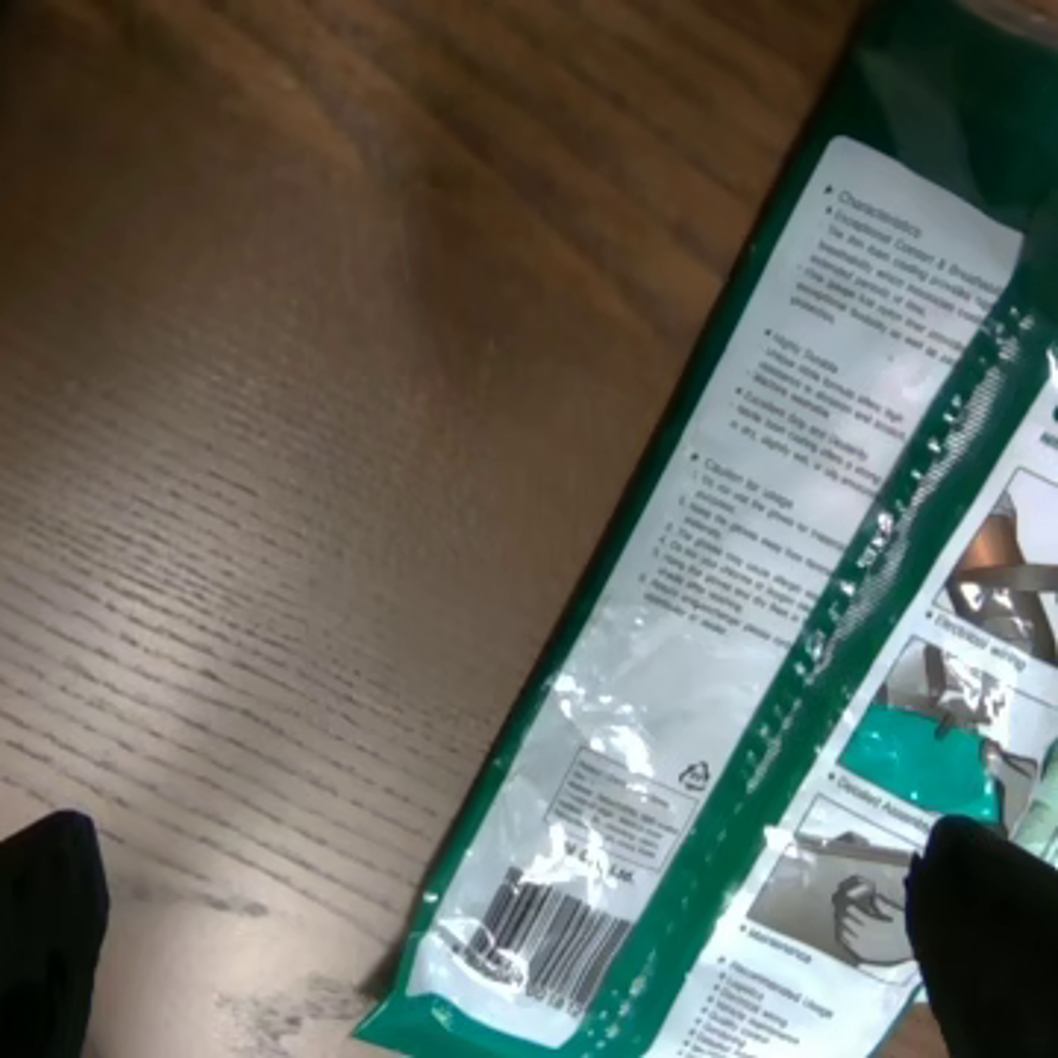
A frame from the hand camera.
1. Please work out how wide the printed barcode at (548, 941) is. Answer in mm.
36
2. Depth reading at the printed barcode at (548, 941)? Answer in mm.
251
